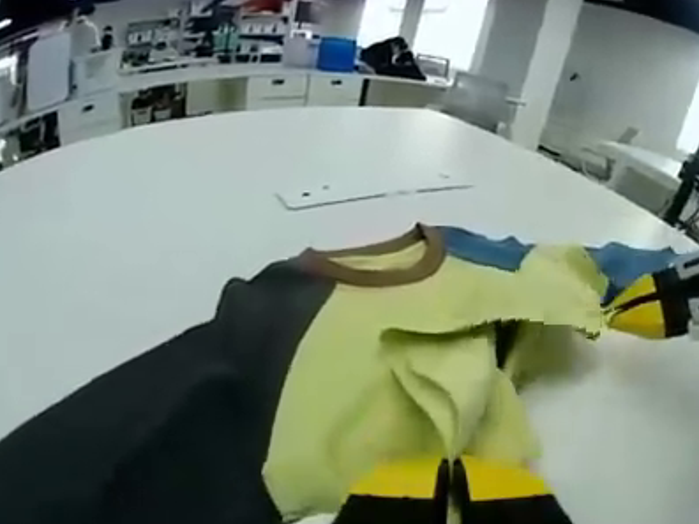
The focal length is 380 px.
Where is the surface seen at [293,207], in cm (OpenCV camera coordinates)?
(-6.3, -6.0, 40.8)

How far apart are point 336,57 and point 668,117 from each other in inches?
150.69

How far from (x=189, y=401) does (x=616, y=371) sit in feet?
0.985

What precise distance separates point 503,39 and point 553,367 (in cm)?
466.1

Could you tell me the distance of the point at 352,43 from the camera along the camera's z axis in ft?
7.565

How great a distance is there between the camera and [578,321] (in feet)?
0.704

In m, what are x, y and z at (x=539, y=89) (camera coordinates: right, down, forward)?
(2.078, -2.129, 3.650)

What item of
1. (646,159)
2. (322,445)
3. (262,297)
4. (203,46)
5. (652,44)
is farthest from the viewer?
(203,46)

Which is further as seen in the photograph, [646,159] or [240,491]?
[646,159]

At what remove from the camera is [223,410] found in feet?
0.617

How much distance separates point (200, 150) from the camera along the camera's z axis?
0.584m

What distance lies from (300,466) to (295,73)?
234.9 cm

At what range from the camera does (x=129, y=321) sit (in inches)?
9.49

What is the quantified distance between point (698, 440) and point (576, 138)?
16.538ft

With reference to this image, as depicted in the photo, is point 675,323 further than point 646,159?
No

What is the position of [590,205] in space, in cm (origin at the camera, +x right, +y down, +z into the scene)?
(42.9, -11.5, 57.0)

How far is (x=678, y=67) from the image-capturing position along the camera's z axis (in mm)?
2668

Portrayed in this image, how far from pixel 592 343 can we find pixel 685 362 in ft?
0.376

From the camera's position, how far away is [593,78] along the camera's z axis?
11.942ft

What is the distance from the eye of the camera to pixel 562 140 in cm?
422.1

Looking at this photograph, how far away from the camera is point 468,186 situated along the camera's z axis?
1.761ft

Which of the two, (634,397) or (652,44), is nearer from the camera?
(634,397)

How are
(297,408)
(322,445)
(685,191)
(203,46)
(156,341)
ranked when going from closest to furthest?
(322,445) < (297,408) < (156,341) < (685,191) < (203,46)
